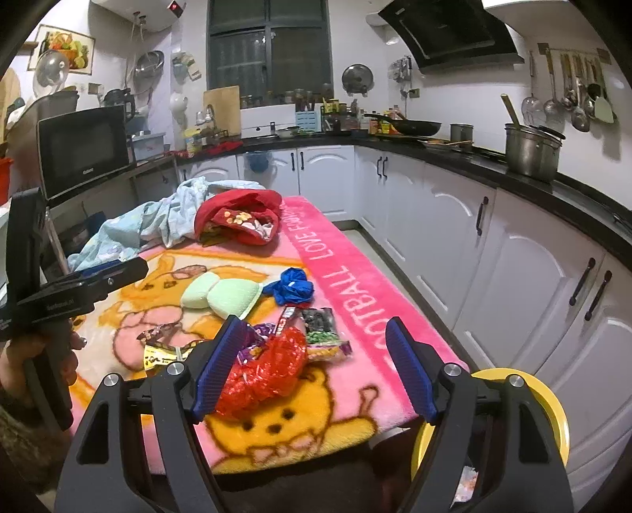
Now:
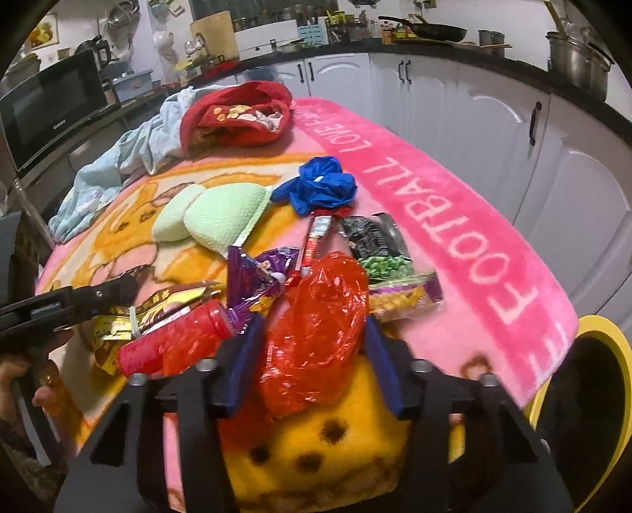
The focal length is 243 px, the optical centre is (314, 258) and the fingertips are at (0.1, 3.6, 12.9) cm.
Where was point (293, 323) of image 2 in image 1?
[269, 357]
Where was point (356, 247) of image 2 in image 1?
[308, 326]
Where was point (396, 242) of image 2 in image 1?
[330, 324]
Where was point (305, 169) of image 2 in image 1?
[284, 276]
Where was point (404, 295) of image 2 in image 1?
[327, 349]
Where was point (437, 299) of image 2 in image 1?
[348, 354]
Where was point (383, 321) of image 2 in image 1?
[314, 360]
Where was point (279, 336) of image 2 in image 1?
[262, 363]
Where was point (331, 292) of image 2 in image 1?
[288, 345]
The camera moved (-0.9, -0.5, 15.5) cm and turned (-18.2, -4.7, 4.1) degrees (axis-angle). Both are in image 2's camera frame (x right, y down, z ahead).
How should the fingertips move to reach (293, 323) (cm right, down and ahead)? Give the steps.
Same point in image 1: (269, 357)
Lens distortion: too large to triangulate
Depth by eye ≈ 11.0 cm
Right of the camera = (x - centre x) * depth / focal length = (293 - 314) * 11.0 / 243 = -1.0 cm
Down from the camera = (y - centre y) * depth / focal length = (323 - 258) * 11.0 / 243 = 2.9 cm
Offset = (right, down, depth) - fingertips = (-1.0, 2.9, 11.0) - (0.1, 3.6, 12.9) = (-1.1, -0.7, -1.9) cm
Between the fingers? maybe
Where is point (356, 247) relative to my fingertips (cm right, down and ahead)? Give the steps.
Same point in image 1: (308, 326)
Lens distortion: small
With the camera's turn undone = (308, 326) rotated by (18.2, 4.7, -4.1) degrees = (330, 247)
Parallax in x = 330 - 356 = -26 px
Pixels from centre = 330 - 314 = 16 px
Depth = (focal length * move right - pixels from centre * move ahead) / parallax = (243 * (-0.9) - 16 * 15.5) / (-26) = (-218.7 - 248) / (-26) = -466.7 / (-26) = 17.9 cm
Right of the camera = (x - centre x) * depth / focal length = (356 - 314) * 17.9 / 243 = 3.1 cm
Down from the camera = (y - centre y) * depth / focal length = (247 - 258) * 17.9 / 243 = -0.8 cm
Offset = (right, down, depth) - fingertips = (3.1, -0.8, 17.9) - (0.1, 3.6, 12.9) = (3.0, -4.4, 5.0) cm
Between the fingers? no
